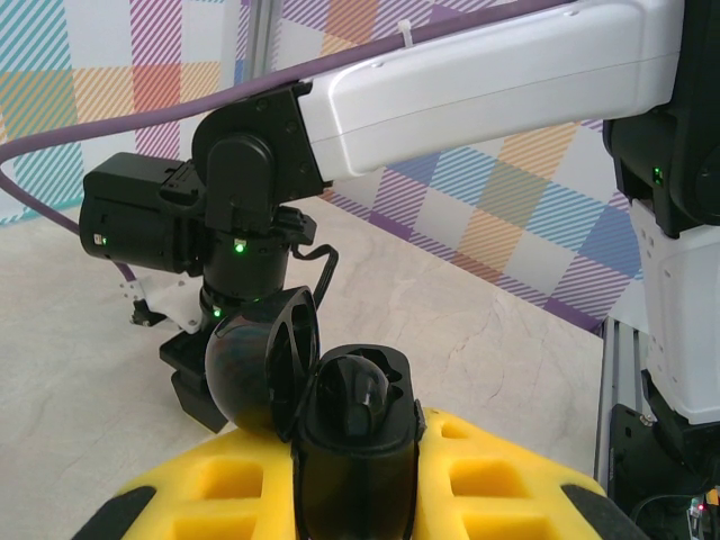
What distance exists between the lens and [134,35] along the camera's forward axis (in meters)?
0.60

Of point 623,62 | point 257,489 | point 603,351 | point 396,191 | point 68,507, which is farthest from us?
point 396,191

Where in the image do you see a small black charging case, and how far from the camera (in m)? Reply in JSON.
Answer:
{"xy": [358, 451], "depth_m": 0.066}

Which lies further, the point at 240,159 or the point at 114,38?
the point at 114,38

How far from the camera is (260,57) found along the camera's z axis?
0.80 m

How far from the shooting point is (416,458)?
0.232 feet

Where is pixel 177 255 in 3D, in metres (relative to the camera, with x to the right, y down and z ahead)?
(-0.111, -0.010, 0.277)

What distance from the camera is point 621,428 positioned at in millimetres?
497

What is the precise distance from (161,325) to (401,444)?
0.34 m

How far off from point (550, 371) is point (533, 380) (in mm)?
38

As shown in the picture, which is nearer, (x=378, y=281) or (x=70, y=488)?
(x=70, y=488)

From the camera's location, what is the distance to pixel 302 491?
0.07 metres

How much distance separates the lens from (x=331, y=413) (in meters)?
0.07

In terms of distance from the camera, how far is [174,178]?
0.27 meters

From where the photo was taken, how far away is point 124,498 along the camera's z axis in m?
0.06

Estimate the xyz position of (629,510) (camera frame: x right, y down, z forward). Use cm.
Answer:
(25.7, 22.2, 40.6)

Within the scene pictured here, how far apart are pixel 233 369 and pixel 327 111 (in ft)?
0.58

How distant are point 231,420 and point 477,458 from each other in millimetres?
40
